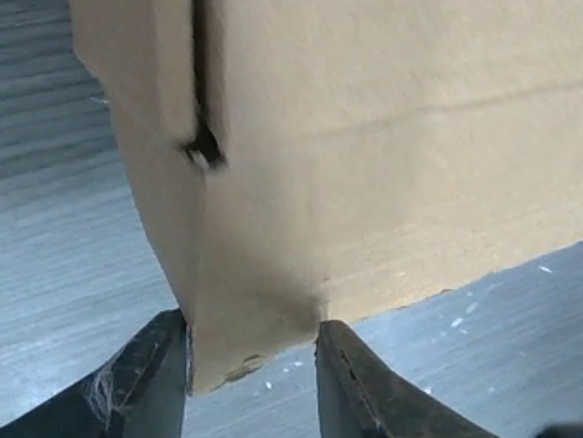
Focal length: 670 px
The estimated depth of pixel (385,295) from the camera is 6.5 in.
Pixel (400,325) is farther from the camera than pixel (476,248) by 3.6 in.
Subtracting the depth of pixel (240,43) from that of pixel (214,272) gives 0.9 in.
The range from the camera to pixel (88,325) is 7.4 in.
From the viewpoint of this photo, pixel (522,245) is 7.5 in away.
